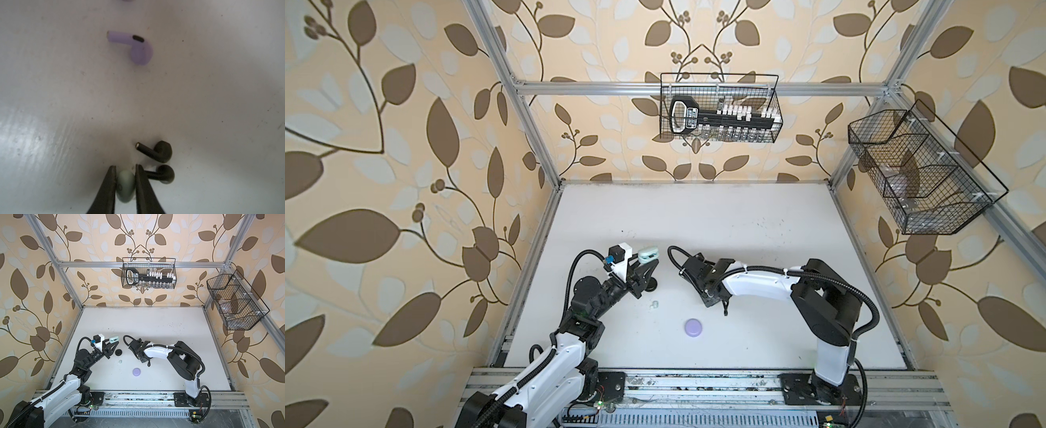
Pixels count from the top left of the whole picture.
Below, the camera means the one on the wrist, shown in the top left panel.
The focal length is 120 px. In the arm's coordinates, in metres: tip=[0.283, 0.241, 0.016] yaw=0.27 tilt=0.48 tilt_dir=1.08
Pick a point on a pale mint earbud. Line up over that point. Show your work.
Pale mint earbud: at (125, 186)
Spot straight below the gripper: (124, 172)
Offset right in the image ≈ -0.003 m
Offset up in the image ≈ -0.003 m
Image right, in the arm's axes = (cos(yaw), sin(yaw)) = (cos(0.27), sin(0.27)) = (0.964, 0.267)
Image up, in the arm's axes = (-sin(yaw), cos(yaw)) = (-0.267, 0.964)
Move = offset right × image right + offset up × image up = -0.003 × (0.964, 0.267) + (-0.003) × (-0.267, 0.964) = (-0.002, -0.004) m
Target = tip + move = (0.283, 0.241) + (-0.002, -0.004) = (0.281, 0.237) m
Length of the move = √((-0.002)² + (-0.004)²) = 0.004 m
Lined up already (within 0.02 m)? 0.004 < 0.02, so yes
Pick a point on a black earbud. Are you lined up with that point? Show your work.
Black earbud: at (161, 175)
Spot straight below the gripper: (124, 172)
Offset right in the image ≈ 0.033 m
Offset up in the image ≈ -0.010 m
Image right, in the arm's axes = (cos(yaw), sin(yaw)) = (cos(0.27), sin(0.27)) = (0.964, 0.267)
Image up, in the arm's axes = (-sin(yaw), cos(yaw)) = (-0.267, 0.964)
Move = offset right × image right + offset up × image up = 0.033 × (0.964, 0.267) + (-0.010) × (-0.267, 0.964) = (0.034, -0.001) m
Target = tip + move = (0.283, 0.241) + (0.034, -0.001) = (0.317, 0.240) m
Length of the move = √(0.034² + (-0.001)²) = 0.034 m
Lined up (within 0.02 m)? 0.034 ≥ 0.02, so no
